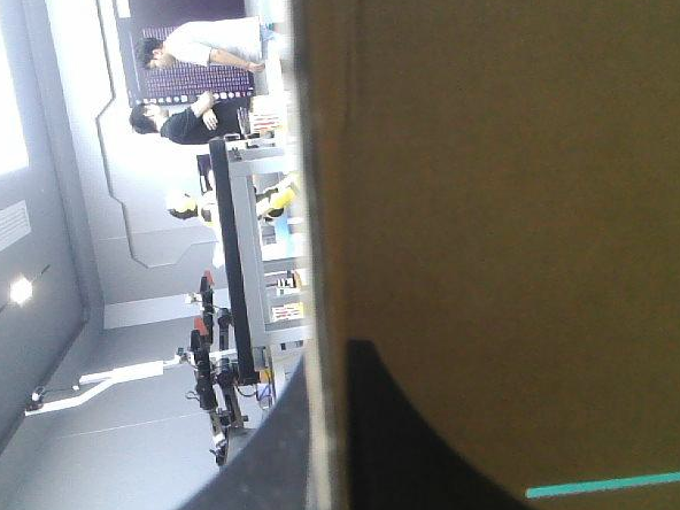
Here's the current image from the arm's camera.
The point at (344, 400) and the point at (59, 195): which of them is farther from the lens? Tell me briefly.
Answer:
The point at (59, 195), by depth.
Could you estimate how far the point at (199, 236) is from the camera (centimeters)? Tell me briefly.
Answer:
Its depth is about 471 centimetres.
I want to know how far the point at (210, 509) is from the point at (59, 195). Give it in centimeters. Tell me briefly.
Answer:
My estimate is 484 centimetres.
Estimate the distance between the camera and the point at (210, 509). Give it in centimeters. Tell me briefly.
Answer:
Around 7 centimetres.
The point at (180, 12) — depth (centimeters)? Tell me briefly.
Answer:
Depth: 397 centimetres.
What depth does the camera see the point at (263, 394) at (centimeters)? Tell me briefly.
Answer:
I'd estimate 200 centimetres.
